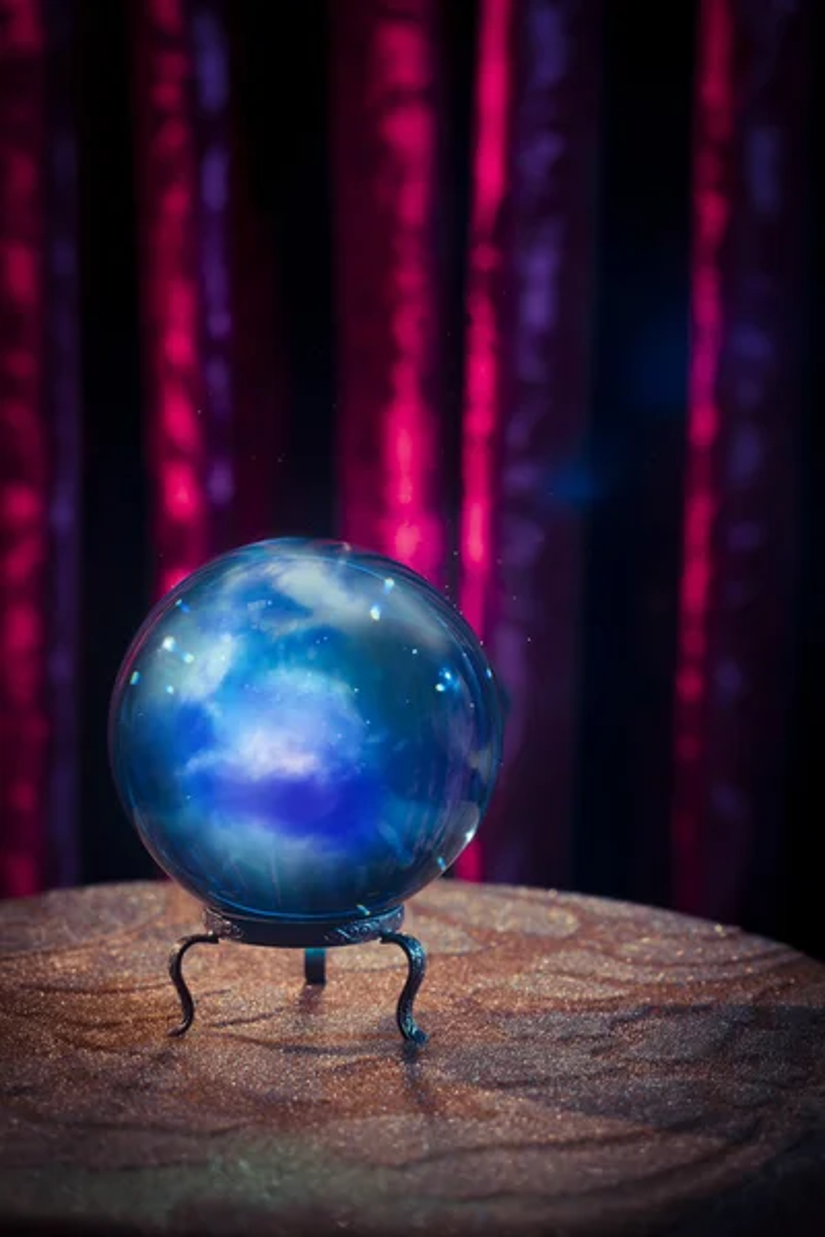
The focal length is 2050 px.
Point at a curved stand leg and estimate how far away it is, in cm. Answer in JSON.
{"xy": [411, 984], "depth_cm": 58.0}
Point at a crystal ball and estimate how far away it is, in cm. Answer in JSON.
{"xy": [304, 730], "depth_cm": 55.7}
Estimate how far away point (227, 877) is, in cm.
57.0
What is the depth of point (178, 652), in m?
0.574
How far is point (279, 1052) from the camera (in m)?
0.568
